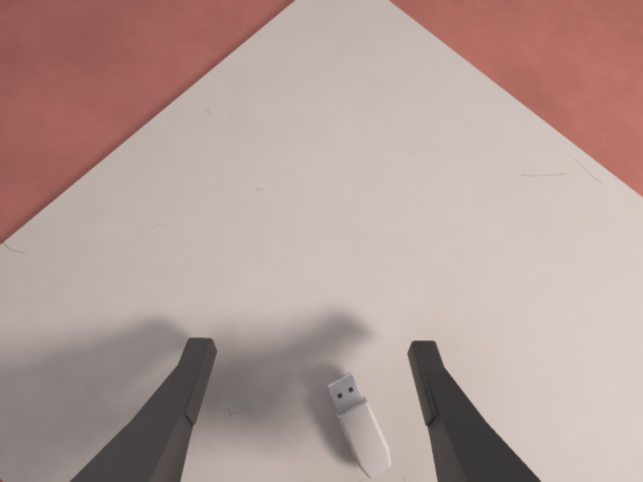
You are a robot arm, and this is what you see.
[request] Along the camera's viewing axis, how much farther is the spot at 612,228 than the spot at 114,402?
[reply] From the viewpoint, the spot at 612,228 is farther than the spot at 114,402 by approximately 4.2 cm.
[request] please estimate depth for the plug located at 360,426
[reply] The z-distance from the camera to the plug located at 360,426 is 12.0 cm.
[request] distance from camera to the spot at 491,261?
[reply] The image puts the spot at 491,261 at a depth of 15.1 cm.
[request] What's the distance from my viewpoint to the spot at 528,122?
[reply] The depth of the spot at 528,122 is 17.2 cm.
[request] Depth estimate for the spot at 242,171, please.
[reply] Along the camera's viewing axis, the spot at 242,171 is 14.7 cm out.
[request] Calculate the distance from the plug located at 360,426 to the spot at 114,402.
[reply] The distance separating the plug located at 360,426 and the spot at 114,402 is roughly 10.3 cm.
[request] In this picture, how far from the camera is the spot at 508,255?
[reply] Relative to the camera, the spot at 508,255 sits at a depth of 15.3 cm.
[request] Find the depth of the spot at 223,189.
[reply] The image puts the spot at 223,189 at a depth of 14.4 cm.
